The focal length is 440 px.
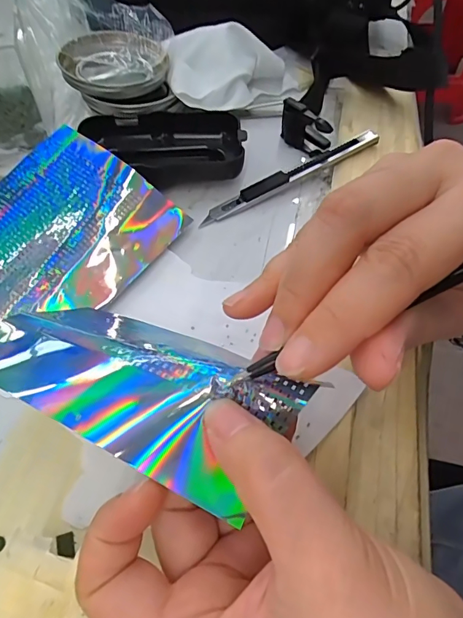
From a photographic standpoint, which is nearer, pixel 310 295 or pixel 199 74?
pixel 310 295

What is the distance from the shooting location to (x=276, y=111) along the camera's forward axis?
0.34 m

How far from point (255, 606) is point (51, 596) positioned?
73mm

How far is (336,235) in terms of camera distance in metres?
0.13

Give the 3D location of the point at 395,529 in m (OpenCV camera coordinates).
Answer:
(0.070, 0.093, 0.186)

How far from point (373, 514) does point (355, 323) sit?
4.38 inches

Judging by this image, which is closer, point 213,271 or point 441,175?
point 441,175

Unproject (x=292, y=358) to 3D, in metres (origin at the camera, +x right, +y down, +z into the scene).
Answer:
(0.018, 0.014, 0.126)

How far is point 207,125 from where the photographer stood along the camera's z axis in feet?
1.00

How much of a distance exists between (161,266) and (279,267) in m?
0.11

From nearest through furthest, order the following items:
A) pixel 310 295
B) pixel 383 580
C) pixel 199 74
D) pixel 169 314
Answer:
1. pixel 383 580
2. pixel 310 295
3. pixel 169 314
4. pixel 199 74

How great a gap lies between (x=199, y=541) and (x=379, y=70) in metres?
0.32

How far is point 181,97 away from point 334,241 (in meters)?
0.24

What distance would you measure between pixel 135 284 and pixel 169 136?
0.399 ft

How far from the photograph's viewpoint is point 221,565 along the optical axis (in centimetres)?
14.1

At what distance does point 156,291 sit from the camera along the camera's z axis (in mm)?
248

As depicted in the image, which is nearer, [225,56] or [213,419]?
[213,419]

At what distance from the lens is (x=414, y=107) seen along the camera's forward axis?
0.32m

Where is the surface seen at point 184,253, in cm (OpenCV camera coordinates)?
(-2.8, -3.4, 26.5)

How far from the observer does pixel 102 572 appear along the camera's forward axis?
0.13m

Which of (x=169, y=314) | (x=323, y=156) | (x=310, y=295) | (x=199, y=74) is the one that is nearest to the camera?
(x=310, y=295)

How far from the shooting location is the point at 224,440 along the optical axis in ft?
0.43

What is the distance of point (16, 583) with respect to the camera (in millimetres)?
149
